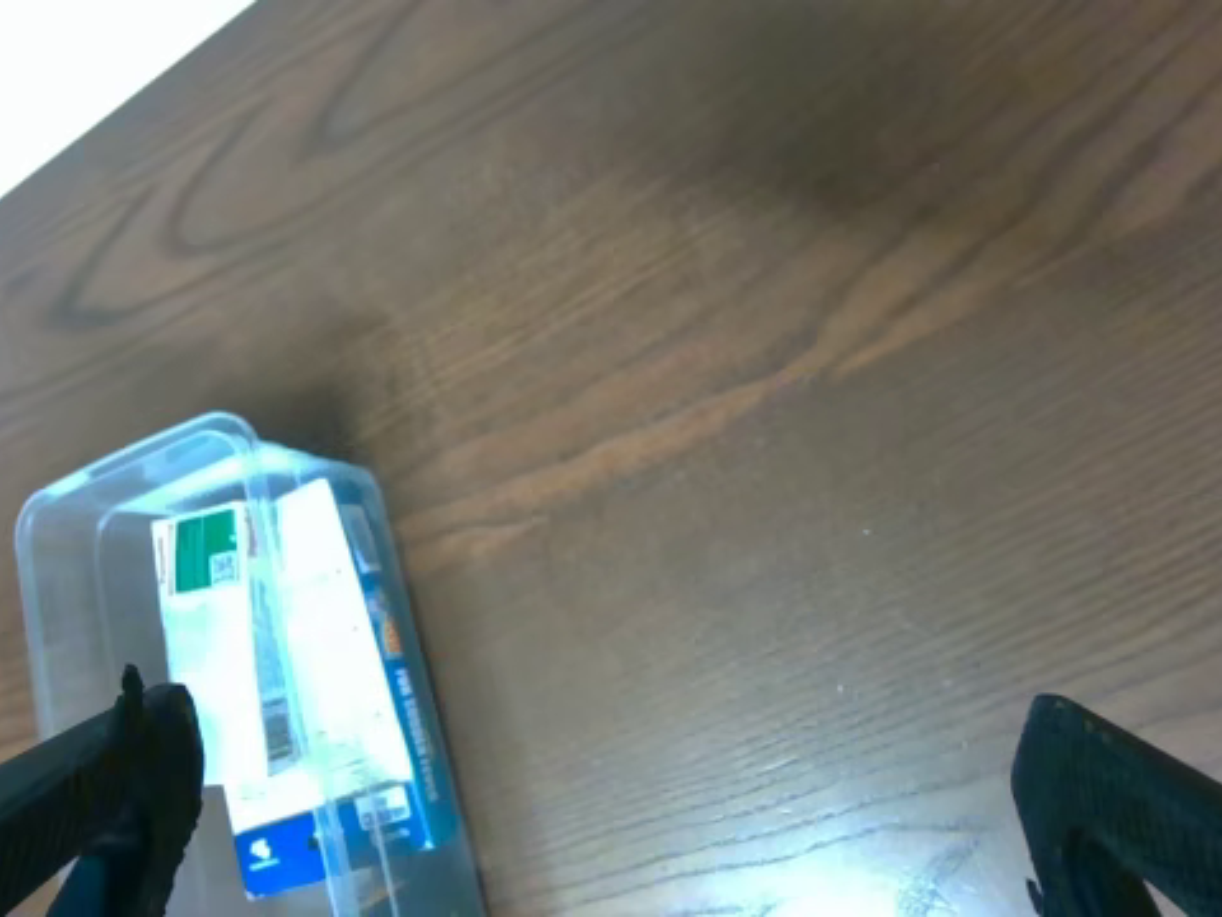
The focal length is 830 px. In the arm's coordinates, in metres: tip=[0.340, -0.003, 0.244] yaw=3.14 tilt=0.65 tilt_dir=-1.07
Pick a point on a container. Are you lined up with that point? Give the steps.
Container: at (372, 854)
Going straight down, the gripper lands at: (829, 618)
Offset right in the picture ≈ -0.182 m
Offset up in the picture ≈ -0.098 m
Picture right, in the arm's axes = (cos(yaw), sin(yaw)) = (cos(3.14), sin(3.14)) = (-1.000, 0.002)
Picture up, in the arm's axes = (-sin(yaw), cos(yaw)) = (-0.002, -1.000)
Move = offset right × picture right + offset up × picture up = -0.182 × (-1.000, 0.002) + (-0.098) × (-0.002, -1.000) = (0.182, 0.098) m
Goal = tip + move = (0.340, -0.003) + (0.182, 0.098) = (0.522, 0.095) m
Distance to move = √(0.182² + 0.098²) = 0.207 m
Lined up (within 0.02 m)? 0.207 ≥ 0.02, so no
